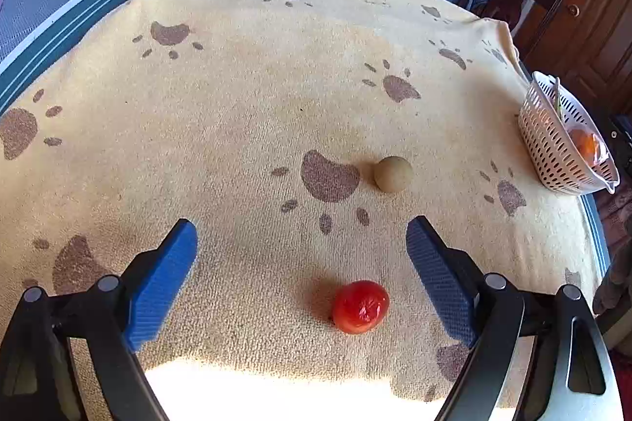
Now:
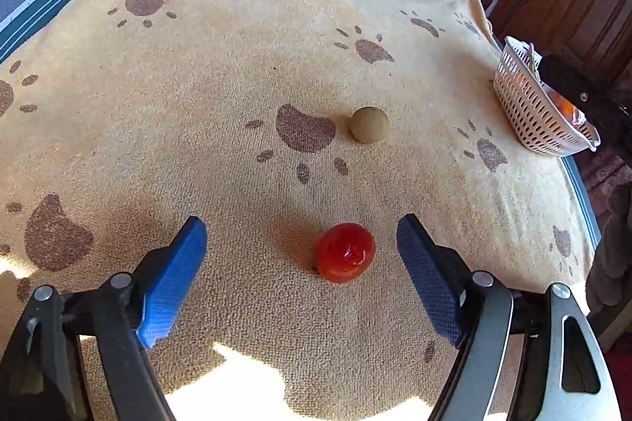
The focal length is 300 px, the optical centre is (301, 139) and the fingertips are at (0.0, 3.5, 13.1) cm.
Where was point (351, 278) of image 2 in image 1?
[363, 331]
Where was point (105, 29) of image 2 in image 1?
[130, 59]
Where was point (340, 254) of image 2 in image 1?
[355, 311]
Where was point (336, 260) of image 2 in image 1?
[351, 316]
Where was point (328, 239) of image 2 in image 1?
[346, 295]
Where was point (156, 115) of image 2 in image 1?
[182, 158]
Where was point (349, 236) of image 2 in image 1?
[365, 294]
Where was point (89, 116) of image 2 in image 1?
[115, 155]
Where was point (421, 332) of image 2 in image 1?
[425, 377]
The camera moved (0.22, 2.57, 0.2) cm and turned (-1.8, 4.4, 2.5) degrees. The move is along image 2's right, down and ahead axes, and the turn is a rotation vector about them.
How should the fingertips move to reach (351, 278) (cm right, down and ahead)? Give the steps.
In image 1: (363, 331)
Lens distortion: too large to triangulate
Depth by eye ≈ 12.9 cm
Right of the camera ≈ 2.3 cm
Down from the camera ≈ 6.6 cm
Offset = (right, down, depth) − fingertips = (2.3, 6.6, 12.9) − (0.0, 3.5, 13.1) = (2.3, 3.1, -0.2) cm
Between the fingers? no
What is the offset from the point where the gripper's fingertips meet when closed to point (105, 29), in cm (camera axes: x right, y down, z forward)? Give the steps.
In image 1: (130, 59)
Lens distortion: too large to triangulate
Depth by eye ≈ 20.7 cm
Right of the camera ≈ -17.1 cm
Down from the camera ≈ -9.5 cm
Offset = (right, down, depth) − fingertips = (-17.1, -9.5, 20.7) − (0.0, 3.5, 13.1) = (-17.1, -13.0, 7.6) cm
Between the fingers? no
